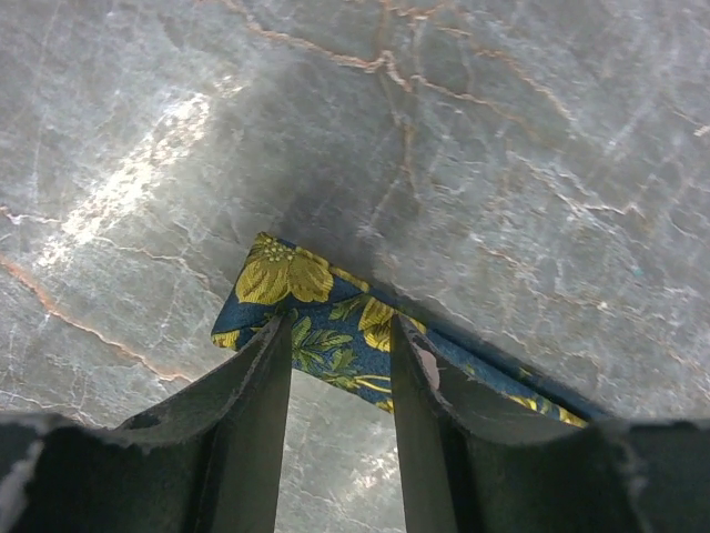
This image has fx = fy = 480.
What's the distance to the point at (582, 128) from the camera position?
Estimated at 17 cm.
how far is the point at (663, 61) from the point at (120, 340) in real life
About 21 cm, straight-line.
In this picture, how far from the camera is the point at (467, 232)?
It's roughly 17 cm from the lens.
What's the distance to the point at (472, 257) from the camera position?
I'd say 17 cm.
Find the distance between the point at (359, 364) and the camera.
Approximately 16 cm.
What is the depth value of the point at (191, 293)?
16 cm.
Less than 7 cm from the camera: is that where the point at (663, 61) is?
No
